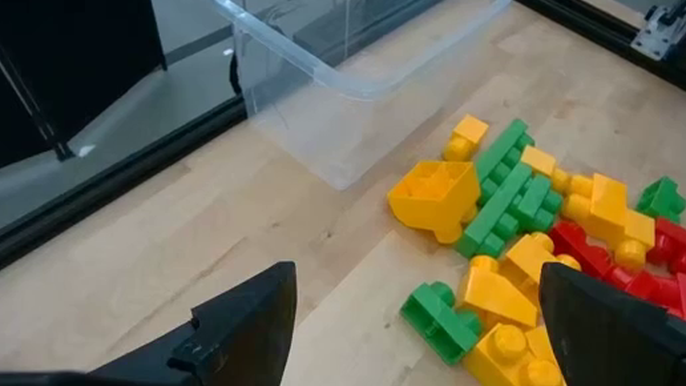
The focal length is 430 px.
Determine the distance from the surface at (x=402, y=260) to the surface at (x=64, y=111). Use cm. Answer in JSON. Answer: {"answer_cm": 147.3}
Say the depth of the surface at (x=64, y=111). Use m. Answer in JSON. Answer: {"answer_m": 1.463}
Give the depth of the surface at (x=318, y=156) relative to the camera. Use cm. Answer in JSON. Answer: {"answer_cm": 42.7}
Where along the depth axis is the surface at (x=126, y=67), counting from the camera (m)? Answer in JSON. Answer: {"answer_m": 1.671}
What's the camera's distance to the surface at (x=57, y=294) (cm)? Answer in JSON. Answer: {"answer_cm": 35.1}
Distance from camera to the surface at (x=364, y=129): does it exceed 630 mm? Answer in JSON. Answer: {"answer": false}
